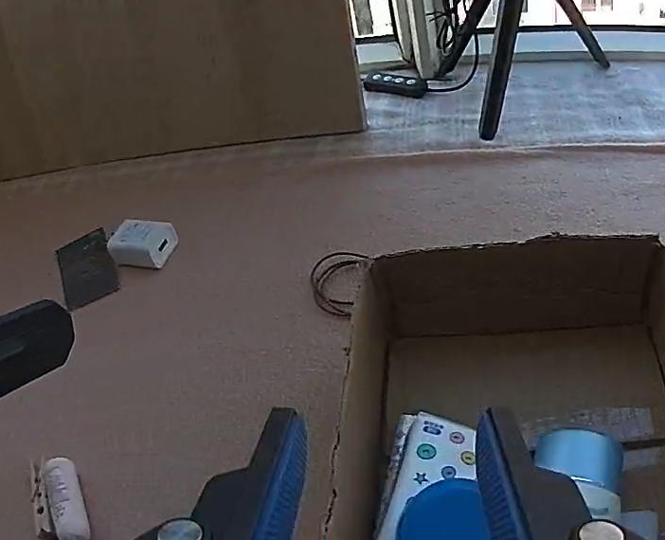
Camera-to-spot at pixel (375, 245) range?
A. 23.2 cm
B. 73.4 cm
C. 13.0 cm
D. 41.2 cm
D
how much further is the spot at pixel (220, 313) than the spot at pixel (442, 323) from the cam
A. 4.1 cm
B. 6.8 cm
B
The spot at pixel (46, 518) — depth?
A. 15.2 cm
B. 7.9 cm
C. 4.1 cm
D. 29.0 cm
D
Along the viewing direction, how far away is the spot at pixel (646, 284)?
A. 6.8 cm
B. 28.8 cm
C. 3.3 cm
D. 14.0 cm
B
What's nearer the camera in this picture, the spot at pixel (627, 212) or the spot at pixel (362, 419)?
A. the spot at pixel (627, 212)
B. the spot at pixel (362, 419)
B
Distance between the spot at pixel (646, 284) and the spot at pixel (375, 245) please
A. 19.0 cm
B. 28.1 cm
A
